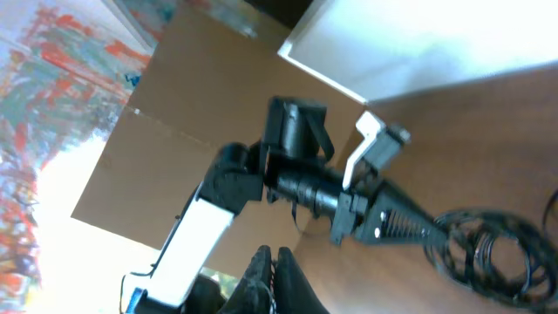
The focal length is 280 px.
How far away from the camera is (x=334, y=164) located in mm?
1110

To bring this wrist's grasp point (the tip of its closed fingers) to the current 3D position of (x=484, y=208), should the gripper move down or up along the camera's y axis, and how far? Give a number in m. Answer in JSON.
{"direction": "down", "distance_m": 0.056}

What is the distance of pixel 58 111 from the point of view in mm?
1293

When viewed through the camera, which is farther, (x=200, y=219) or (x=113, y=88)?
(x=113, y=88)

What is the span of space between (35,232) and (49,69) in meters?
0.759

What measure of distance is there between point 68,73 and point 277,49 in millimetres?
999

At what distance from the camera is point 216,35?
995mm

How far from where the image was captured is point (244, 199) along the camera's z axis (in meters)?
0.331

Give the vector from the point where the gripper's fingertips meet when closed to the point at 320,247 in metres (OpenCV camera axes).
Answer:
(0.143, 0.261, 0.825)

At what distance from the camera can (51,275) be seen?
1339 mm

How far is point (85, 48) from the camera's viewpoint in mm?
1306

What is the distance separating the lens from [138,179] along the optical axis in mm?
952

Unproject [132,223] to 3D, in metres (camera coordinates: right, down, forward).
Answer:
(-0.488, 0.228, 0.951)

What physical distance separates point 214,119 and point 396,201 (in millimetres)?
815

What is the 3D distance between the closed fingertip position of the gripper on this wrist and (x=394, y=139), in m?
0.216

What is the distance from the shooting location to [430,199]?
59.9 centimetres

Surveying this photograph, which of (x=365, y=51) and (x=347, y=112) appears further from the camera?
(x=347, y=112)

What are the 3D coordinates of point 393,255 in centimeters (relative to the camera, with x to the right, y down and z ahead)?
(25.7, 21.9, 61.7)

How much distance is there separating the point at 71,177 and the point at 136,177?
2.019ft

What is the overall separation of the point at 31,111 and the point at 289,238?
129.0 cm

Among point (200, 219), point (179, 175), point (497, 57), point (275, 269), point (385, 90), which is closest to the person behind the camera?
point (275, 269)

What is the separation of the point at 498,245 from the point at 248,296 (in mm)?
522

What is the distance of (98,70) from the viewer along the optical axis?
132.0 centimetres

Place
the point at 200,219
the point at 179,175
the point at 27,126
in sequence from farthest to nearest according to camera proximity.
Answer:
the point at 27,126
the point at 179,175
the point at 200,219

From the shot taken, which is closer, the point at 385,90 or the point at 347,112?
the point at 385,90

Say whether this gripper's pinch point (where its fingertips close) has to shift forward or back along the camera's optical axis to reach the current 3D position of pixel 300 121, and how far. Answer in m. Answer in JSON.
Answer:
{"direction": "forward", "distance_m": 0.217}

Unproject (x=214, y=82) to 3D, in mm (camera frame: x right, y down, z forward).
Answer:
(-218, -261, 1000)
